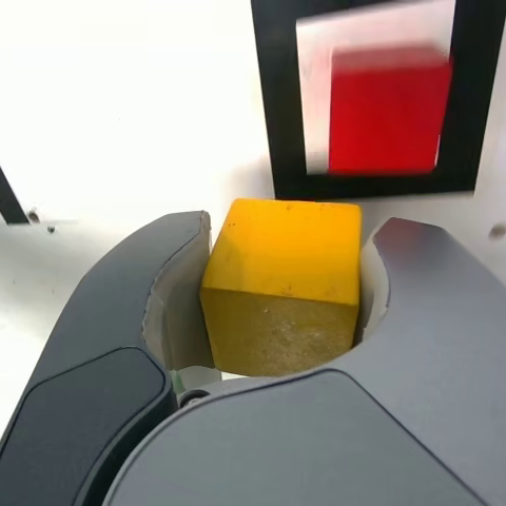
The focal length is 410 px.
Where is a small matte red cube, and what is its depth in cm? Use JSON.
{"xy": [390, 90], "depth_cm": 14.7}
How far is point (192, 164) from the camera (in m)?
0.228
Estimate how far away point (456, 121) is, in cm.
18.4
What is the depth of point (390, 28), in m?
0.169
